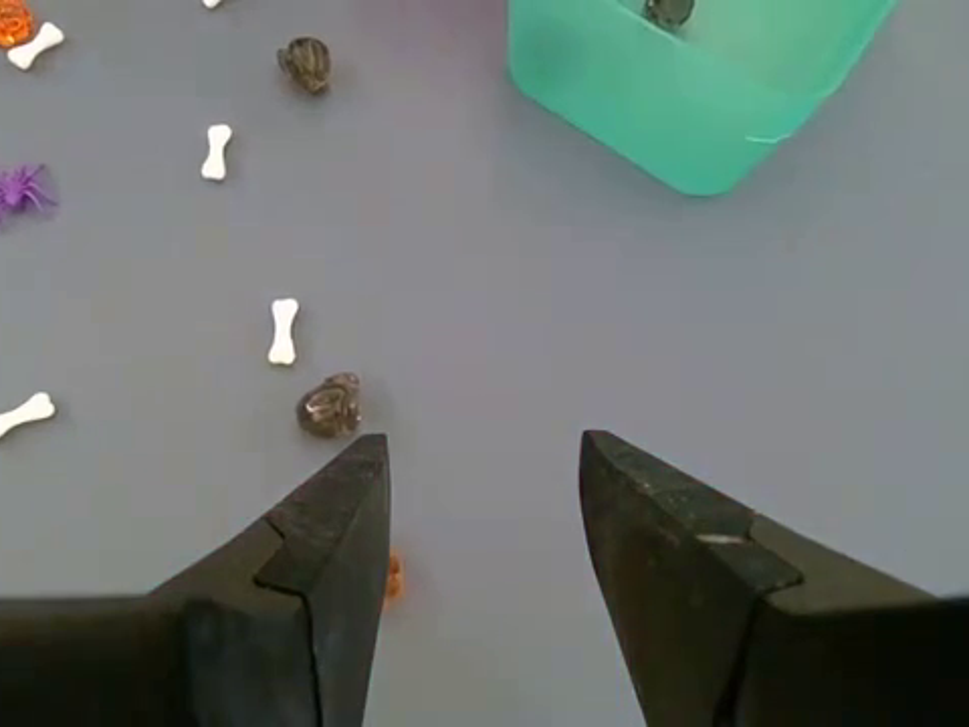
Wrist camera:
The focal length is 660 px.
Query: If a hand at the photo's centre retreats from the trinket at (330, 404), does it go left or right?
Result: Right.
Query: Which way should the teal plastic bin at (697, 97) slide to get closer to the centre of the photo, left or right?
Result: Left.
